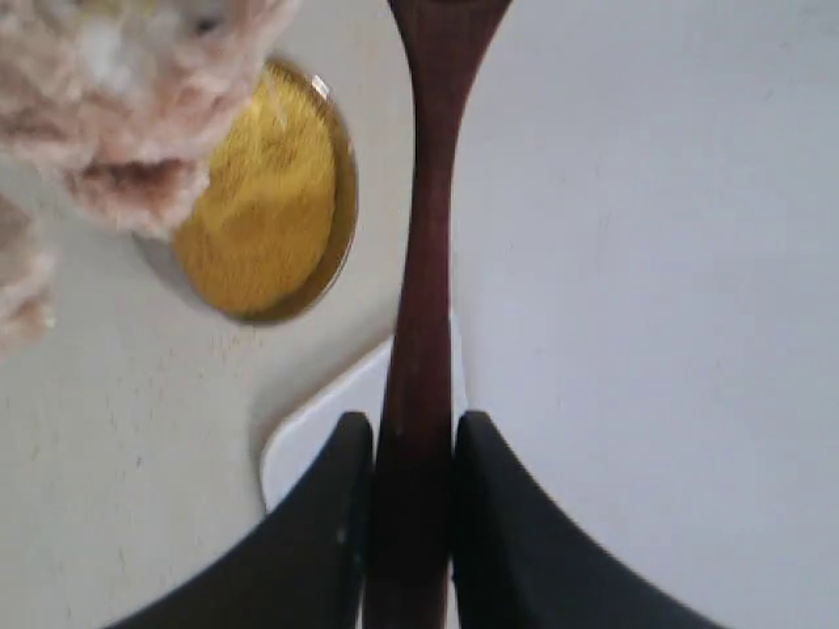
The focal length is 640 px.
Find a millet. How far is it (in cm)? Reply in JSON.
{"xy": [264, 197], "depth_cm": 37.3}
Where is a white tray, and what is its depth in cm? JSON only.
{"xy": [308, 439], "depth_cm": 48.7}
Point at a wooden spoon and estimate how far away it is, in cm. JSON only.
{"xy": [426, 262], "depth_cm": 11.1}
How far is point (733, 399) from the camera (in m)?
0.510
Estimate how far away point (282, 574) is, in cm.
6.8
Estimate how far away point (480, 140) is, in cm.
58.3
